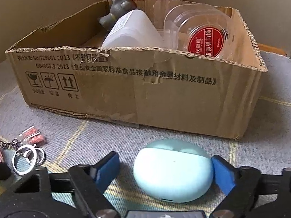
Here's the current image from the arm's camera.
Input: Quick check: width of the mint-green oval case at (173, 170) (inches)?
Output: ~2.2 in
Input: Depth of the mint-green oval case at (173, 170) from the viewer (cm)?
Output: ~12.3 cm
